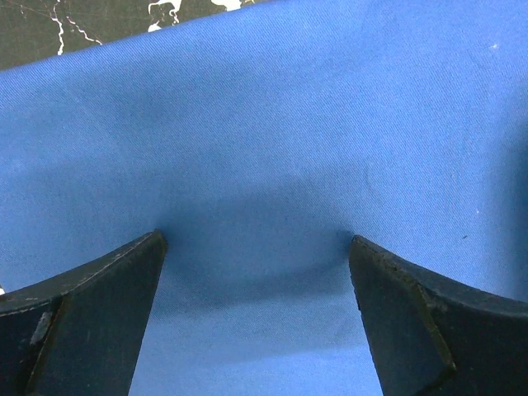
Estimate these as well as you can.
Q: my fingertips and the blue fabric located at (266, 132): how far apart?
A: Around 4.9 cm, I'd say.
